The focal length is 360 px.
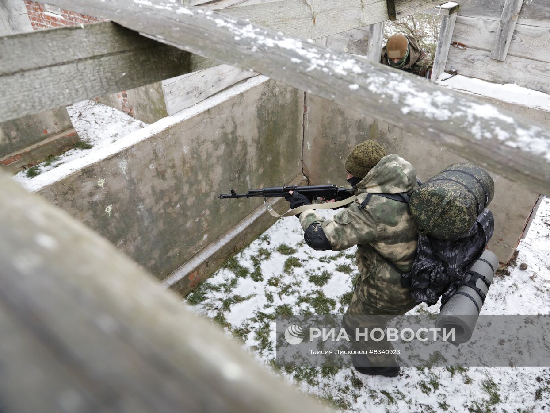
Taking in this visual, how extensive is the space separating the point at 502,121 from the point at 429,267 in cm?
174

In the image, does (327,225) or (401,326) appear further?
(401,326)

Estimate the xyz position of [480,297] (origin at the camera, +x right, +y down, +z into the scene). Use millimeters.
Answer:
(1368, 603, 2401)

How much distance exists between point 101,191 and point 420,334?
9.96ft

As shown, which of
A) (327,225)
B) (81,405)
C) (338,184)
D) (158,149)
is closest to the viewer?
(81,405)

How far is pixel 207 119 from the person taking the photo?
3.25 metres

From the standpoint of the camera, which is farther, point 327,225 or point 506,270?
point 506,270

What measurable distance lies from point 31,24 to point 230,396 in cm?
564

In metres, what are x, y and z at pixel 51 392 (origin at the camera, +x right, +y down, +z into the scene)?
(-0.18, 0.15, 0.30)

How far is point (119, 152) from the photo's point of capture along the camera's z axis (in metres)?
2.70

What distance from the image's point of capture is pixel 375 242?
2459 mm

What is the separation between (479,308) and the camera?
7.82 feet

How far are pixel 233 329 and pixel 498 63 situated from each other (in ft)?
11.5

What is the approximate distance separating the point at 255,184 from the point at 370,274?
182 cm

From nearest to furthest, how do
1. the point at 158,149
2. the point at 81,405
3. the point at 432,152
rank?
1. the point at 81,405
2. the point at 158,149
3. the point at 432,152

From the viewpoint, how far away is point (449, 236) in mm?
2116

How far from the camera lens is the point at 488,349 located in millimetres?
3234

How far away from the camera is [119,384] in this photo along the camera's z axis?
1.02 feet

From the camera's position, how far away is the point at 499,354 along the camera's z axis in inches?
126

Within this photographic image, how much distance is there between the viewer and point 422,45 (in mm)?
7435

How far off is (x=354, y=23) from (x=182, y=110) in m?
1.70

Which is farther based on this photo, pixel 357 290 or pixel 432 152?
pixel 432 152

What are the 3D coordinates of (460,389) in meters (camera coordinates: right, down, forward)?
(1.53, 1.50, 2.97)
